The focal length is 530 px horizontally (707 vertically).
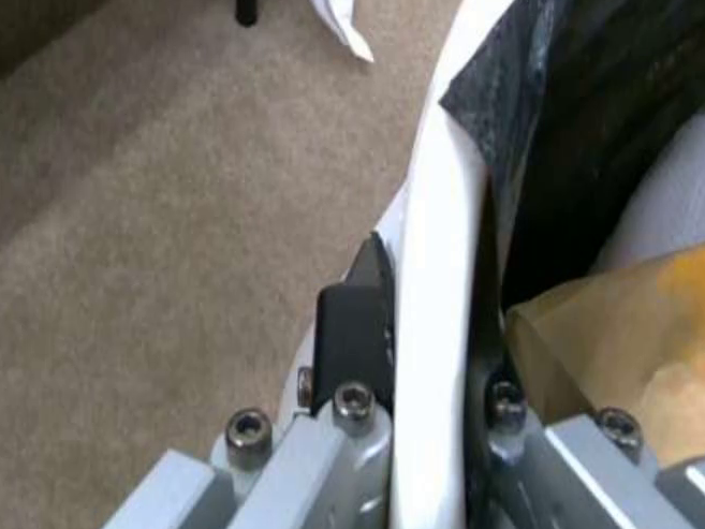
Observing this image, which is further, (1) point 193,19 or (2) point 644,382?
(1) point 193,19

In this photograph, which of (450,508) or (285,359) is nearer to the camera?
(450,508)

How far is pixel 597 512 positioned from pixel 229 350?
0.43m

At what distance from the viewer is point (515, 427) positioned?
0.09 metres

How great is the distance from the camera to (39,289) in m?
0.46

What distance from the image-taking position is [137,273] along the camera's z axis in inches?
19.23

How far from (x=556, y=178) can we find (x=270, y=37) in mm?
512

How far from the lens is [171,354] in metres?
0.47

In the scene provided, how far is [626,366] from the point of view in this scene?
0.15m

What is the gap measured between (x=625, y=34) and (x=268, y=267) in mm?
402

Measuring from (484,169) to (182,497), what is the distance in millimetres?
66

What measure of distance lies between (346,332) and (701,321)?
10.3cm

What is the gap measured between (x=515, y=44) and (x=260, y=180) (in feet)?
1.56

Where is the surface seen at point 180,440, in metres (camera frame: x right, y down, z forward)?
(-0.145, 0.112, 0.437)

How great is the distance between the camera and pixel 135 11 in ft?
2.02

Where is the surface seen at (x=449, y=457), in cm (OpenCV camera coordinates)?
(1.6, 2.4, 8.8)

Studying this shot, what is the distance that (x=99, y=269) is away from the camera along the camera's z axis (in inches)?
18.96

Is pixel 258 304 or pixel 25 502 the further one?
pixel 258 304

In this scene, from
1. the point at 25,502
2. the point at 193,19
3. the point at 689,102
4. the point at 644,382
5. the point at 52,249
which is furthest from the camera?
the point at 193,19

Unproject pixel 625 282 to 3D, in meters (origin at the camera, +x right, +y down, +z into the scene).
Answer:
(0.087, 0.004, 0.166)

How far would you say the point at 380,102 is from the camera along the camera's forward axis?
2.072ft

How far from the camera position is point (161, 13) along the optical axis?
624 millimetres

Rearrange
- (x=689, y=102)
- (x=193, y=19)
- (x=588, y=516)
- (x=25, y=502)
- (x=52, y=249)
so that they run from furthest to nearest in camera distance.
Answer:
(x=193, y=19) > (x=52, y=249) > (x=25, y=502) > (x=689, y=102) > (x=588, y=516)
